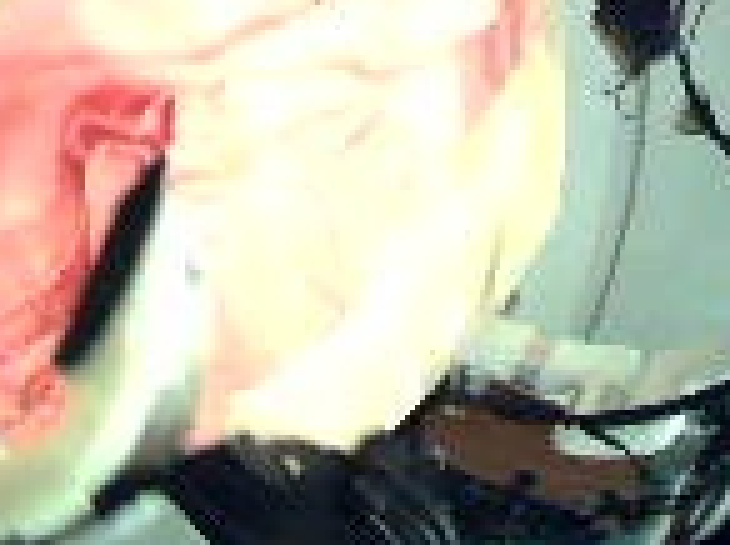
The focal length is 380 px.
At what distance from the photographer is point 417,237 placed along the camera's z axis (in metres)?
0.37

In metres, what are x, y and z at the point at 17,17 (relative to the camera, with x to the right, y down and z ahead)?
(-0.120, -0.073, 0.073)

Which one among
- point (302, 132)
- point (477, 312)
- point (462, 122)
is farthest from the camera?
point (477, 312)

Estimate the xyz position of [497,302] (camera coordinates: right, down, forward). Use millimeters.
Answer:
(213, 64, 681)

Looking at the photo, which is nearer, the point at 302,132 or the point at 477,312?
the point at 302,132

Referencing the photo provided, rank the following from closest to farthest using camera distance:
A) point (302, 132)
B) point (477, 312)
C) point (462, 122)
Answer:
point (302, 132), point (462, 122), point (477, 312)

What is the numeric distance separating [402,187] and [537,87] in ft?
1.33

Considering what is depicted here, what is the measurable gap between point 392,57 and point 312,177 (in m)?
0.09

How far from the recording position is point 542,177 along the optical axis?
2.195 feet

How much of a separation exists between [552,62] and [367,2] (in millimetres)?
537

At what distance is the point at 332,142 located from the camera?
8.06 inches

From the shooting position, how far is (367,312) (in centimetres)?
35.9

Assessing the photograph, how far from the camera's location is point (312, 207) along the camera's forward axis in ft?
0.67

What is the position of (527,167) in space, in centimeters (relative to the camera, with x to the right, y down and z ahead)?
(24.7, -12.9, 57.8)

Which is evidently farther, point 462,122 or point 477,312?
point 477,312

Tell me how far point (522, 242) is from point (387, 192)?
0.50m

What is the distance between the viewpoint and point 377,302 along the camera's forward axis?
365mm

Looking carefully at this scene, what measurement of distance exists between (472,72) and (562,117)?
0.45 metres

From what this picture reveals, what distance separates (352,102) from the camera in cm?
21.1

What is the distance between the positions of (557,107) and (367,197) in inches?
23.03

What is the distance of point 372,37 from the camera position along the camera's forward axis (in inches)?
7.36

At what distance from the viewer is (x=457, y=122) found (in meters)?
0.35
